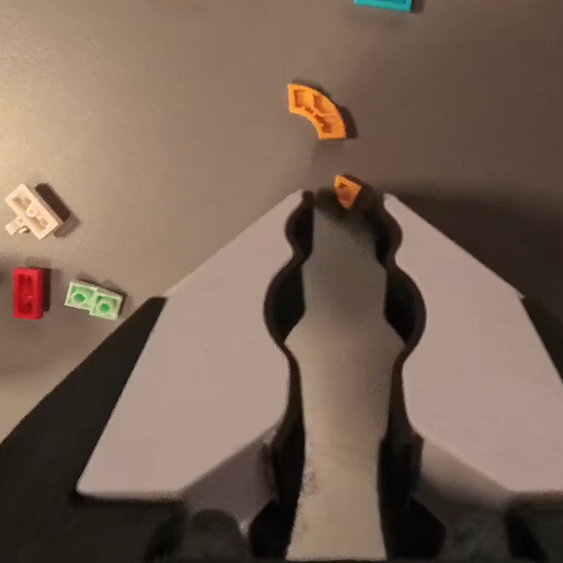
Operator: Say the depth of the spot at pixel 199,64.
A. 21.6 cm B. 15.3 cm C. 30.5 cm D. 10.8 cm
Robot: B
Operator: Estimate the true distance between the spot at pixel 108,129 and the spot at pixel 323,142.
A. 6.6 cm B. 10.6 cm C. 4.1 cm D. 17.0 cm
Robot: A
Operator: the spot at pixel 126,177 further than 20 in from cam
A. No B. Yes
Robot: A
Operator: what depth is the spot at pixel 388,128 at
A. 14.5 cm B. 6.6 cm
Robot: A
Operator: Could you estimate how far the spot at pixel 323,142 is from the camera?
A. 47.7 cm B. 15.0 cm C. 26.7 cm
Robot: B
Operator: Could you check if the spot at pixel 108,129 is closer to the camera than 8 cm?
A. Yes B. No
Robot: B
